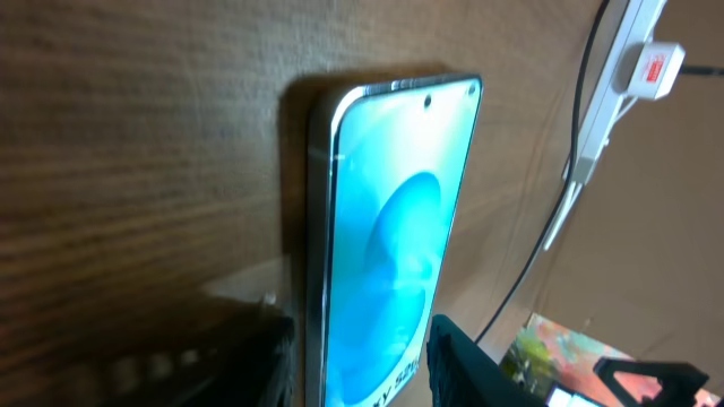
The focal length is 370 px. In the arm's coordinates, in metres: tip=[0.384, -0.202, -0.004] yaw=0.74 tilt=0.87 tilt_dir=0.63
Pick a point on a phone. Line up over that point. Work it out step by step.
Phone: pixel (390, 128)
Spot straight below the gripper: (338, 319)
Offset right in the image ≈ 0.019 m
Offset up in the image ≈ 0.049 m
Image right, in the arm's axes = (cos(yaw), sin(yaw)) = (cos(0.74), sin(0.74)) = (0.738, 0.674)
Image up, in the arm's axes = (-sin(yaw), cos(yaw)) = (-0.674, 0.738)
Move = offset right × image right + offset up × image up = 0.019 × (0.738, 0.674) + 0.049 × (-0.674, 0.738) = (-0.019, 0.049) m
Target = tip + move = (0.384, -0.202) + (-0.019, 0.049) = (0.365, -0.153) m
Length of the move = √((-0.019)² + 0.049²) = 0.053 m
Lined up before the move (within 0.02 m)? 0.053 ≥ 0.02, so no
